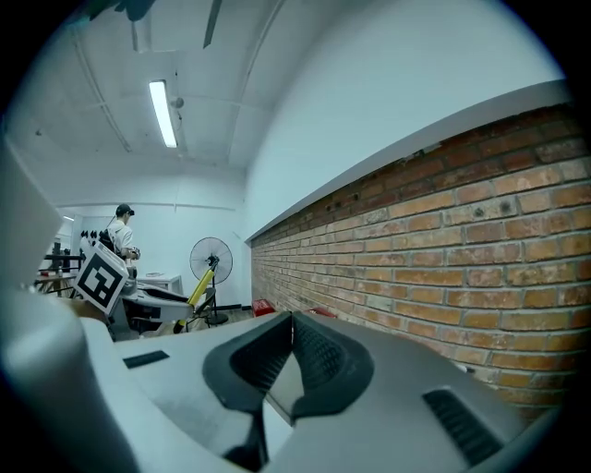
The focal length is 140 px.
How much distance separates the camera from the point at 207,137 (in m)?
1.88

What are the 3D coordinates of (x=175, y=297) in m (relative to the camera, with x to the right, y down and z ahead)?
(-0.233, 0.116, 0.210)

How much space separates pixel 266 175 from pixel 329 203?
964 millimetres

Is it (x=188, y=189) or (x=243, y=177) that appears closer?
(x=188, y=189)

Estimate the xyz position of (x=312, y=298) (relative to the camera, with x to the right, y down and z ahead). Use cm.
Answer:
(10.8, 38.7, 85.1)

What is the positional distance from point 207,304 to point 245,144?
8.582ft

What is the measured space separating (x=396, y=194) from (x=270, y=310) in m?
1.50

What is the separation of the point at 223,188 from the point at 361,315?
10.138 feet

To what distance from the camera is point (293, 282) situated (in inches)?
42.75

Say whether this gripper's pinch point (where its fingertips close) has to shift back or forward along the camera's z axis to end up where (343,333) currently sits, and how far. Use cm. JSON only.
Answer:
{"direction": "back", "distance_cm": 3.3}

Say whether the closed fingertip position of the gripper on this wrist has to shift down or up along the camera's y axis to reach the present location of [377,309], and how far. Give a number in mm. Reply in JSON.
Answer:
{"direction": "down", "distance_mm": 231}

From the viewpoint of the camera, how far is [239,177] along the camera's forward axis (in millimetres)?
2814

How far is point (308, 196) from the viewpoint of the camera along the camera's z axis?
71.9cm

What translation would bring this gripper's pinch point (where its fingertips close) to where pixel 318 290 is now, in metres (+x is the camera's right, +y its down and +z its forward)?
(0.142, 0.261, 0.701)

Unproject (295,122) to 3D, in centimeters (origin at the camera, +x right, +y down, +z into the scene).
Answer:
(0.1, -87.3, 86.9)

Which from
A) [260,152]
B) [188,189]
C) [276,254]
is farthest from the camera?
[188,189]

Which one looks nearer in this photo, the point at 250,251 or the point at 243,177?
the point at 250,251

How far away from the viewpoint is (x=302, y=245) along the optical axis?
1.00 meters

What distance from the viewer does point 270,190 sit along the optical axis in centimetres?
128.2

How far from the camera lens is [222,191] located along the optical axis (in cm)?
261.6

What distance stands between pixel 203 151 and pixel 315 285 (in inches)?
123.04

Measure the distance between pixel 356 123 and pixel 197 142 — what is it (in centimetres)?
288.4

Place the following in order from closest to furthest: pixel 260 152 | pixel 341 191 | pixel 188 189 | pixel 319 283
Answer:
1. pixel 341 191
2. pixel 319 283
3. pixel 260 152
4. pixel 188 189

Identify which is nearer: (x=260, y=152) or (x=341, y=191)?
(x=341, y=191)

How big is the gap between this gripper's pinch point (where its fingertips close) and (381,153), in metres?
0.50

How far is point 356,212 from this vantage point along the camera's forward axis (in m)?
0.60

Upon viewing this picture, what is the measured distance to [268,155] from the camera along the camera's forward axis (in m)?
1.44
